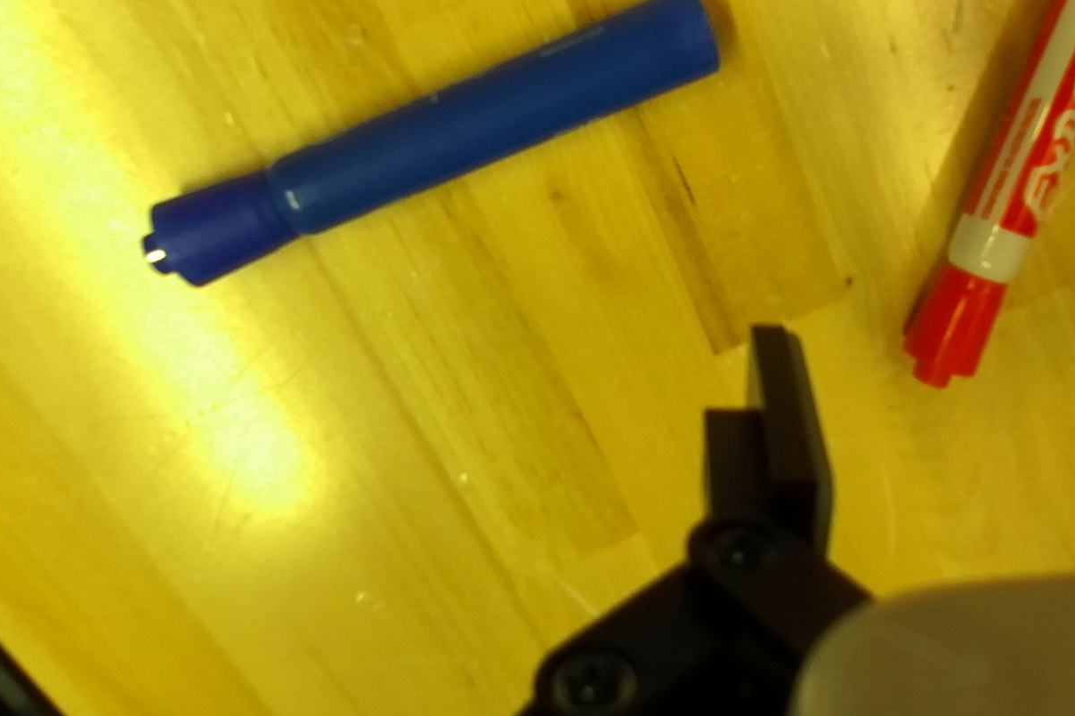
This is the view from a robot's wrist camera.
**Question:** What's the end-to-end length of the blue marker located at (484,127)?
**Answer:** About 11.9 cm

